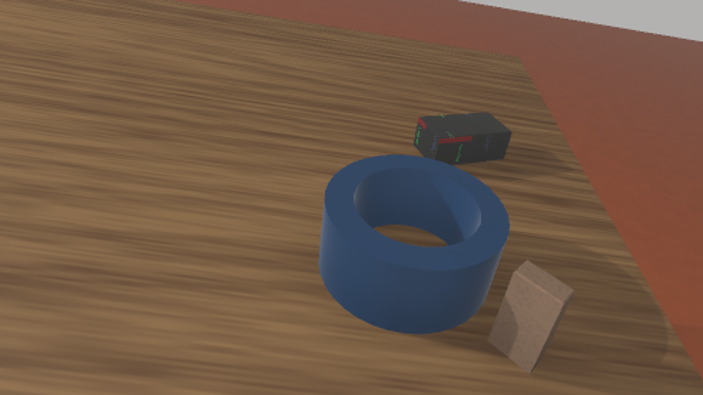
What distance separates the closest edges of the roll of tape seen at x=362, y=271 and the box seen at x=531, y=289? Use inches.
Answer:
0.6
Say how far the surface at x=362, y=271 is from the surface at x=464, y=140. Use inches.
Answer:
7.7
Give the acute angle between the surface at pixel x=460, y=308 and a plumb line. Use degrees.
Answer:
0
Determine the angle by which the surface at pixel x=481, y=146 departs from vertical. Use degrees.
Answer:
0
